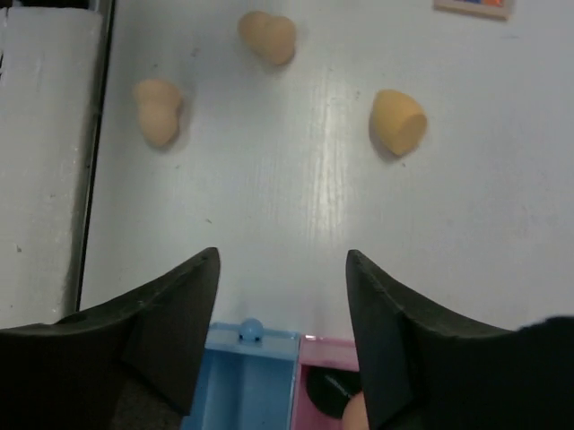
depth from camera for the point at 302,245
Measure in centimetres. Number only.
31
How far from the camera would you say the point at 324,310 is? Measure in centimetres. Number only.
30
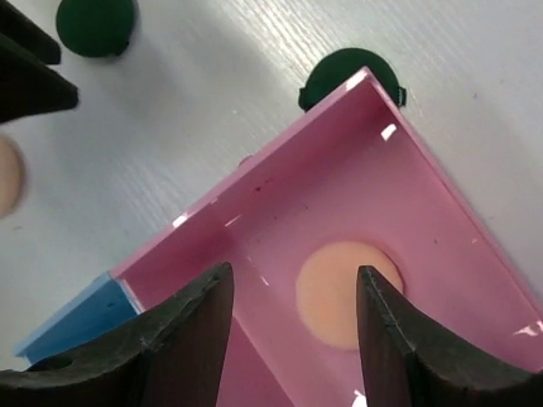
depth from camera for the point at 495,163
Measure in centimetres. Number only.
25
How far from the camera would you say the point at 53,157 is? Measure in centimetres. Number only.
34
